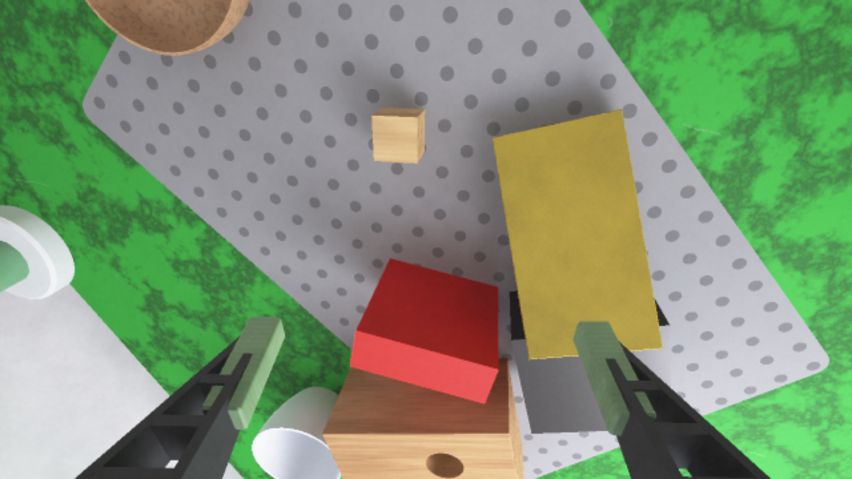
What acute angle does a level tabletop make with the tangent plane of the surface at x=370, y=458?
0°
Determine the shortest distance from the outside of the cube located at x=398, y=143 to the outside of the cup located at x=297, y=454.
24.2cm
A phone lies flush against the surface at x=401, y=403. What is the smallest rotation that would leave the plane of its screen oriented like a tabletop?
90°
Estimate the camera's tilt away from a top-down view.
29°
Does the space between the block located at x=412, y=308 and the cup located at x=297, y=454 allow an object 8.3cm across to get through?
Yes
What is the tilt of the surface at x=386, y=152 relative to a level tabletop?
0°
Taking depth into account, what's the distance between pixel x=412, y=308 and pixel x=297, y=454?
24.5cm
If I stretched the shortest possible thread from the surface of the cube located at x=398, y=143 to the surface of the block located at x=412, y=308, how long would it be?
8.8cm
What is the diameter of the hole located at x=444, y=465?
3.0cm
